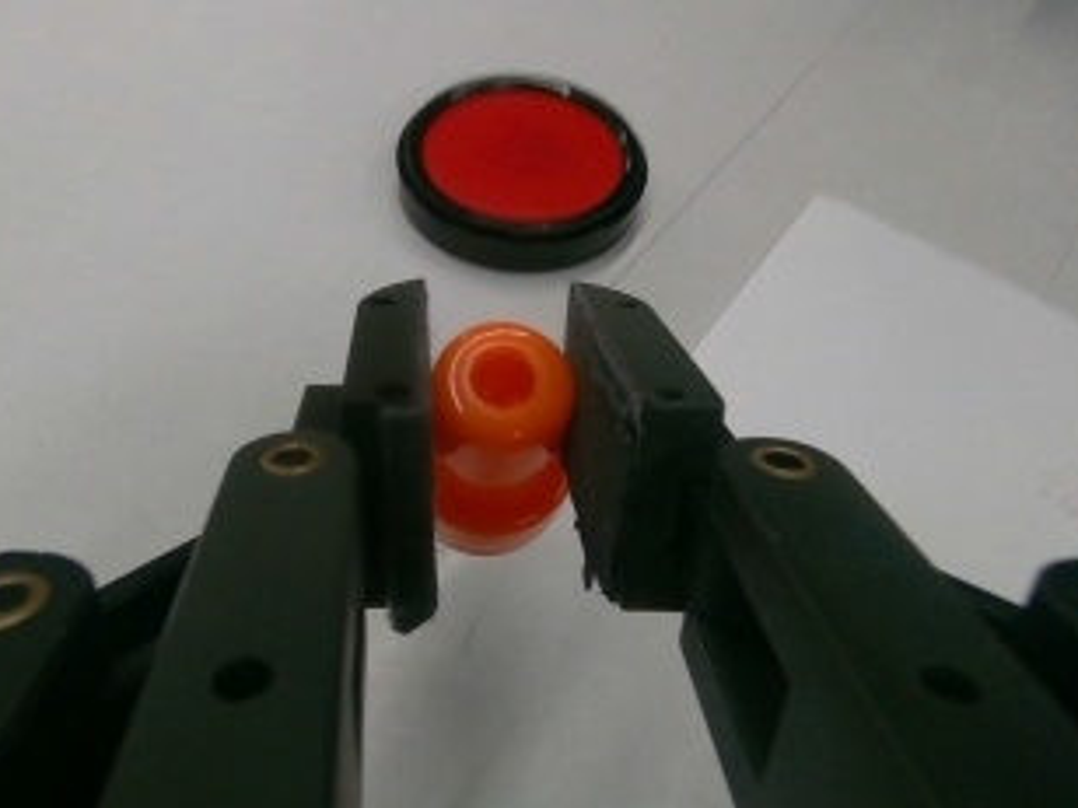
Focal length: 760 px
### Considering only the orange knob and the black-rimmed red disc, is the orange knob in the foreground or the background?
the foreground

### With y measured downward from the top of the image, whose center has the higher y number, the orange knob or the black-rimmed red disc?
the orange knob

